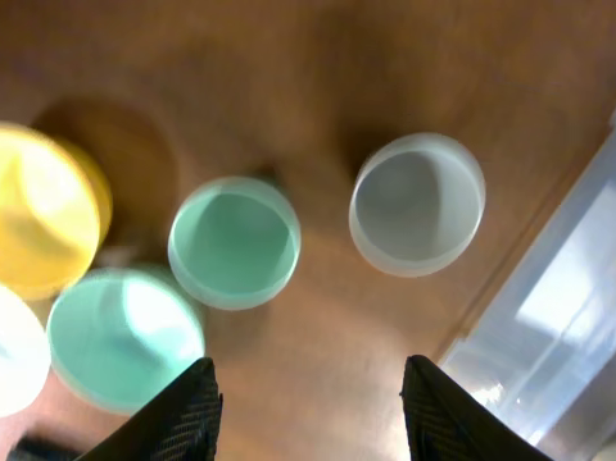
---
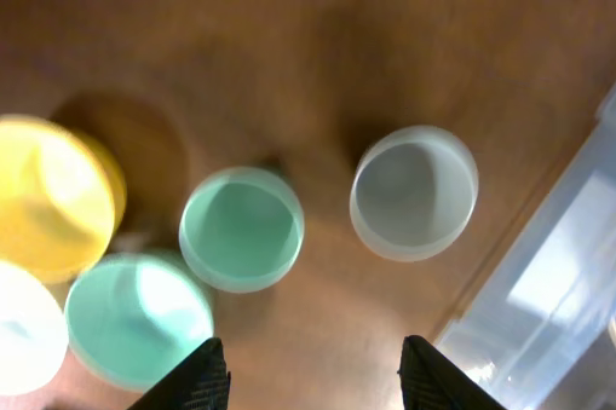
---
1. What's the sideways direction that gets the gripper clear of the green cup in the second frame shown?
right
